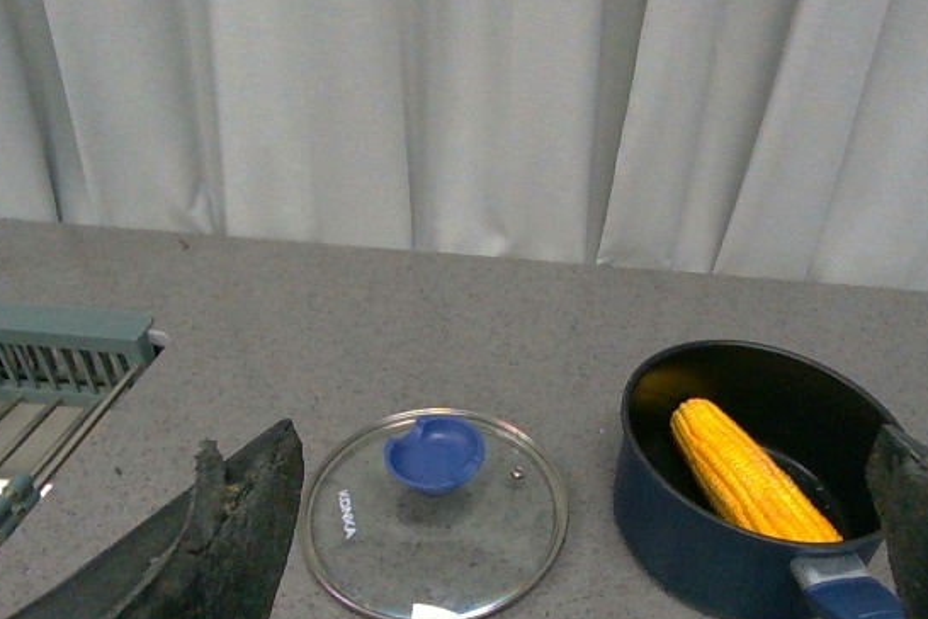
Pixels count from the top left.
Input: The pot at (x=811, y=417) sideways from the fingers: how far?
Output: 7.5 in to the right.
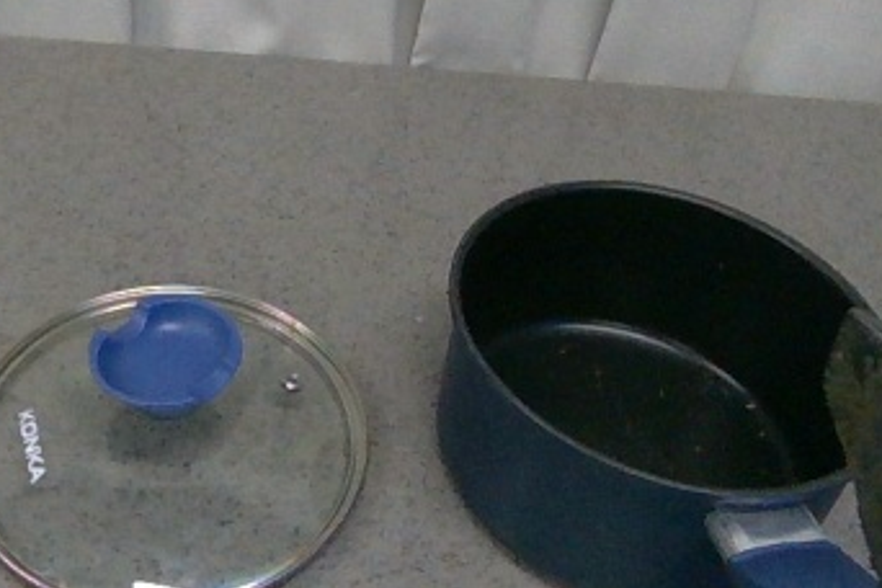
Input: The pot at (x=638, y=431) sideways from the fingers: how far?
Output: 5.6 in to the right.
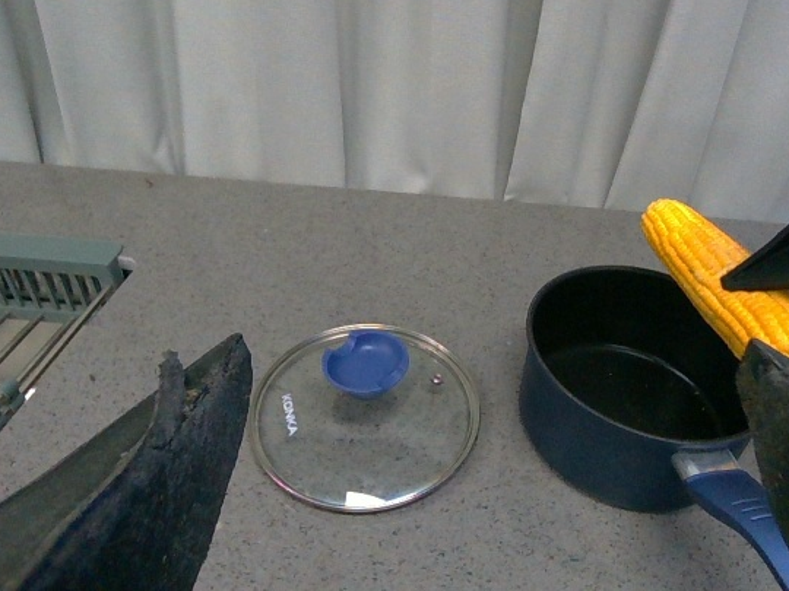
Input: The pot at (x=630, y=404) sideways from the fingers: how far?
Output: 5.6 in to the right.
